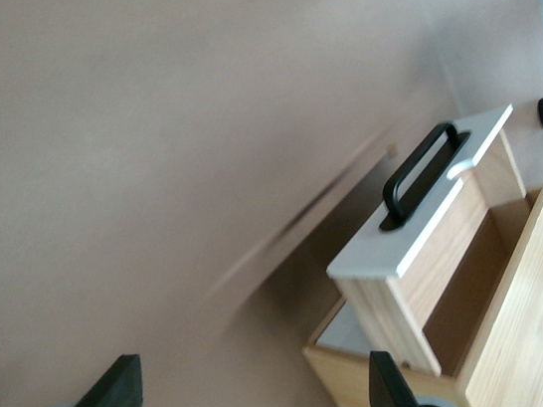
Distance of the drawer at pixel [438, 260] from the lens? Use centimetres.
Roughly 44.2cm

Where along the depth axis is the surface at [238, 25], counting from the camera? Use centimetres.
Roughly 45.9cm

Which is nearest the camera out of the surface at [49, 249] and the surface at [198, 117]?
The surface at [49, 249]

